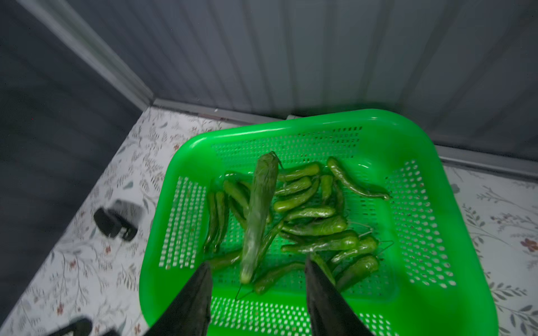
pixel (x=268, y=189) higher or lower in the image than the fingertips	higher
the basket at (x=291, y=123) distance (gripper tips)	22.9 cm
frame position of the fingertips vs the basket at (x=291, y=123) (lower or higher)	lower
